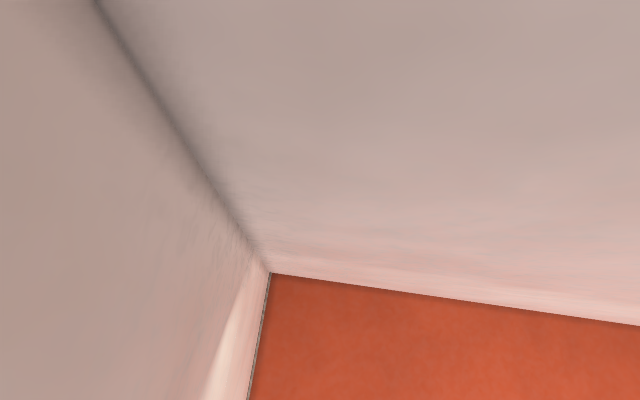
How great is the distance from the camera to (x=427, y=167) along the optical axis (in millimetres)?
265

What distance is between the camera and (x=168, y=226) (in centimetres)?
27.4

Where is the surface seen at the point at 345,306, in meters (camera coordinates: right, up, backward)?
(0.152, -0.633, -1.784)

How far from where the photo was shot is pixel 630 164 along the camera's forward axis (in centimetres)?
21.9

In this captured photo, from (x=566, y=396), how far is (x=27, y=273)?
99.86 inches

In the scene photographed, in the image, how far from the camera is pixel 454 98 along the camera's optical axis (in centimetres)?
17.8

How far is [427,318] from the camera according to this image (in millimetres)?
1815

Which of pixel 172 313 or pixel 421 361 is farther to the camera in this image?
pixel 421 361

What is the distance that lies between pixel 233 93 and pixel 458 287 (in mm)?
1227

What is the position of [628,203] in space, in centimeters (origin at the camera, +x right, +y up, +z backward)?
(28.7, -0.3, -27.9)

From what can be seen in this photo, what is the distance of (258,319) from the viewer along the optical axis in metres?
1.539

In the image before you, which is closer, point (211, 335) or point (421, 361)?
point (211, 335)

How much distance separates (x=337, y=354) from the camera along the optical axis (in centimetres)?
170.0

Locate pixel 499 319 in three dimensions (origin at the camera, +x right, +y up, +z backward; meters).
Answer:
(1.113, -0.741, -1.861)

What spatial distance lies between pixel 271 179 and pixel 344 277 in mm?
1184

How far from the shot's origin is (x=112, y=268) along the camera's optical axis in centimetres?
19.8

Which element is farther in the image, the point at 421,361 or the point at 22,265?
the point at 421,361

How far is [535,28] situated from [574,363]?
248.3cm

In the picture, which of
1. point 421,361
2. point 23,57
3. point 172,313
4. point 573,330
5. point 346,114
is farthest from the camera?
point 573,330

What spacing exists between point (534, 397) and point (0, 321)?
239.6 cm

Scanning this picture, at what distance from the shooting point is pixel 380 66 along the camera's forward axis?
0.162 metres

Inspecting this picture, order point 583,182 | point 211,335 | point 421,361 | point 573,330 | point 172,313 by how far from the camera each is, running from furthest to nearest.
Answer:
1. point 573,330
2. point 421,361
3. point 211,335
4. point 172,313
5. point 583,182

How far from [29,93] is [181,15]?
0.074 meters
